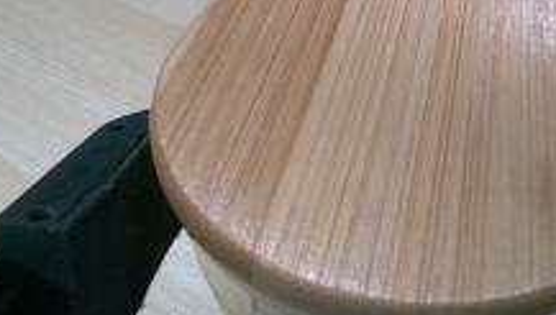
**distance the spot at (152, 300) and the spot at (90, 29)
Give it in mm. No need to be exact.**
148 millimetres

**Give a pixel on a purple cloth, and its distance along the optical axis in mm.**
no purple cloth visible

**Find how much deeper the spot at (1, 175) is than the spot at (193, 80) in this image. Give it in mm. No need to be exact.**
131 millimetres

